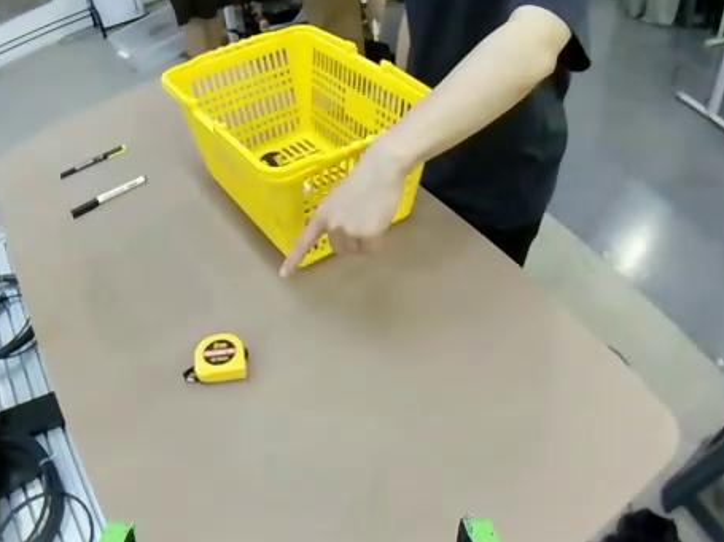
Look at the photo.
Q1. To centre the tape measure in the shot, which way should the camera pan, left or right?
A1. left

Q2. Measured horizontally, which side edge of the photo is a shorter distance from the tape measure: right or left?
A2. left

